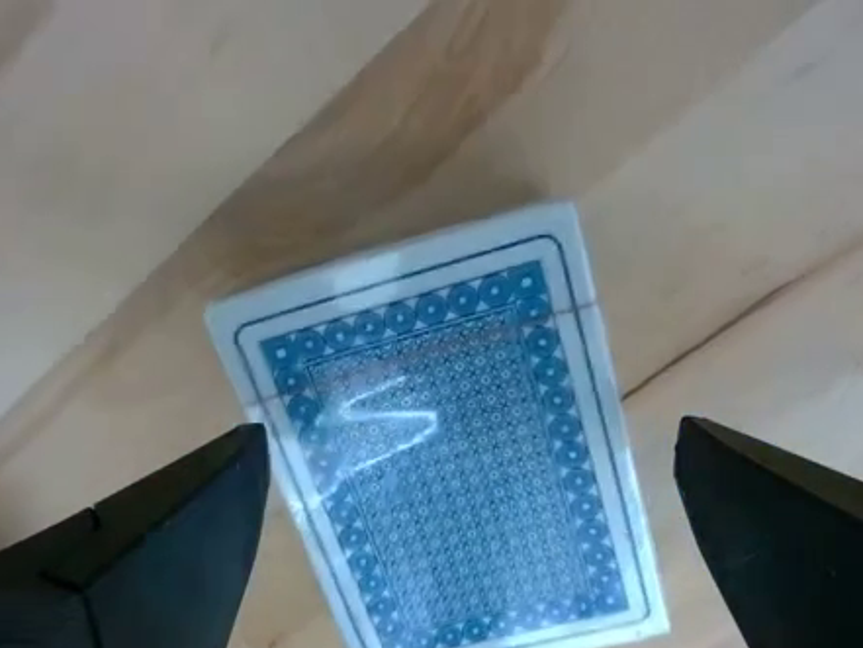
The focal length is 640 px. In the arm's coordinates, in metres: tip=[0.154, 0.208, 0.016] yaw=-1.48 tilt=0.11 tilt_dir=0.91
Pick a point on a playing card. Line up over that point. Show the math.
Playing card: pixel (439, 464)
Spot straight below the gripper: (487, 431)
Offset right in the picture ≈ -0.009 m
Offset up in the picture ≈ -0.007 m
Picture right, in the arm's axes = (cos(yaw), sin(yaw)) = (cos(-1.48), sin(-1.48)) = (0.091, -0.996)
Picture up, in the arm's axes = (-sin(yaw), cos(yaw)) = (0.996, 0.091)
Move = offset right · picture right + offset up · picture up = -0.009 · (0.091, -0.996) + (-0.007) · (0.996, 0.091) = (-0.008, 0.008) m
Goal = tip + move = (0.154, 0.208) + (-0.008, 0.008) = (0.146, 0.216) m
Length of the move = √((-0.008)² + 0.008²) = 0.011 m
Already lined up (within 0.02 m)? 0.011 < 0.02, so yes
